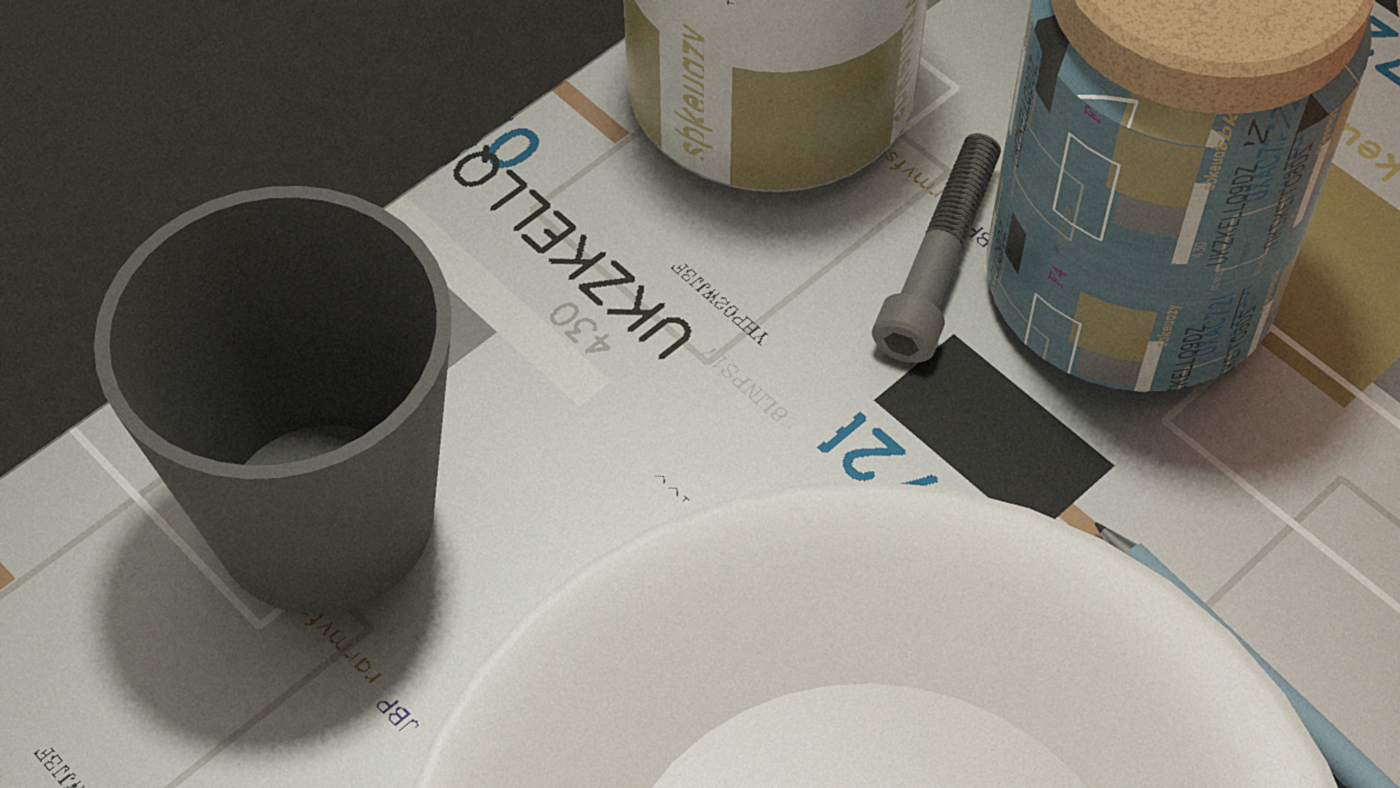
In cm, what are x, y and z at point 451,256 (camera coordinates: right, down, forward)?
(-6.1, -3.4, 57.0)

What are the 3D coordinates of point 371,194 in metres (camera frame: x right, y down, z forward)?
(-0.155, -0.094, 1.098)

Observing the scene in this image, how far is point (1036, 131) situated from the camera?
49.7 cm

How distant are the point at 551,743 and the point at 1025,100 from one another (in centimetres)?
16.9

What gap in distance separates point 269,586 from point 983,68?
0.758 feet

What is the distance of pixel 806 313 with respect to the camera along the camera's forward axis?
56.1 centimetres

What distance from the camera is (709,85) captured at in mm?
548

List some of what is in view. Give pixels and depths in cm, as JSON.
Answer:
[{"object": "bolt", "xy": [937, 257], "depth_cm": 55.5}]

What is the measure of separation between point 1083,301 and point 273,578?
188mm

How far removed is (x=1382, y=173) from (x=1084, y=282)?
0.115 meters

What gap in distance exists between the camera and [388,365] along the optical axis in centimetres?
51.4

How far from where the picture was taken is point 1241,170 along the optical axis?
474mm

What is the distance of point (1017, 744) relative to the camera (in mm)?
495

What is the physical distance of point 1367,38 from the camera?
1.579ft

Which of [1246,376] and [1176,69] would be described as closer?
[1176,69]

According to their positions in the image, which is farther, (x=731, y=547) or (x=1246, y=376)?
(x=1246, y=376)

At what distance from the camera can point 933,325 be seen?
544 millimetres

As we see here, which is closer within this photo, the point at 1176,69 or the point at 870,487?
the point at 1176,69
